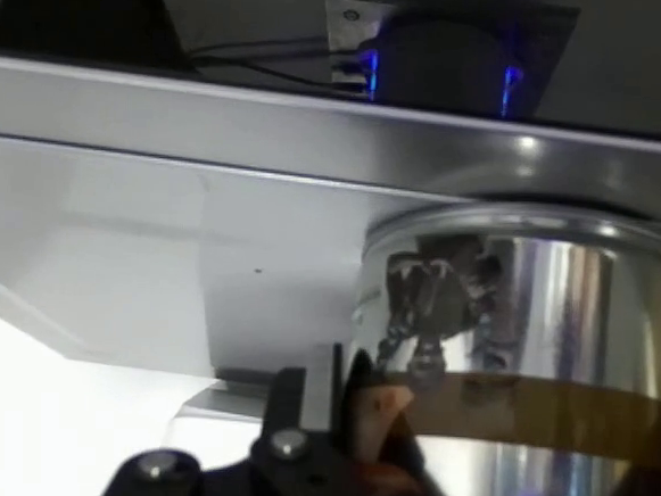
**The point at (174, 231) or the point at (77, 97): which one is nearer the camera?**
the point at (77, 97)

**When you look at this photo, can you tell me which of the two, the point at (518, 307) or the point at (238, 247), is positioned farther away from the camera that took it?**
the point at (238, 247)

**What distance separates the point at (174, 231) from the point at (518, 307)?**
roughly 0.085 m

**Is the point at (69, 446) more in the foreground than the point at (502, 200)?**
no

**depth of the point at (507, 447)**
roughly 0.132 m

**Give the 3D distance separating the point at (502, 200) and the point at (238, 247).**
roughly 0.069 m

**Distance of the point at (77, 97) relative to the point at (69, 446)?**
roughly 0.323 m

